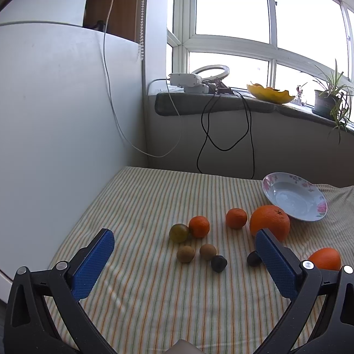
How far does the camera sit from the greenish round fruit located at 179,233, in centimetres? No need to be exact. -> roughly 26 centimetres
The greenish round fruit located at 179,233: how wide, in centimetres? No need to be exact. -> roughly 3 centimetres
